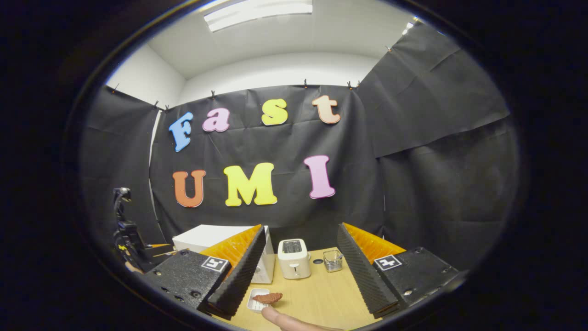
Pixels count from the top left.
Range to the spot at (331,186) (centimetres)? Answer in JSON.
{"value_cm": 94.6}

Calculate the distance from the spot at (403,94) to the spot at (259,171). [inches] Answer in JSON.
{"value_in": 42.5}

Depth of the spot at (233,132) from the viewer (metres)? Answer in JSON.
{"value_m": 0.992}

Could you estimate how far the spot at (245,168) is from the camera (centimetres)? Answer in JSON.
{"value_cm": 96.4}

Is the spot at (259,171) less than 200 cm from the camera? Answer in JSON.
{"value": true}

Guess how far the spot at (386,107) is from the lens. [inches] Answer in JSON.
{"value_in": 29.6}

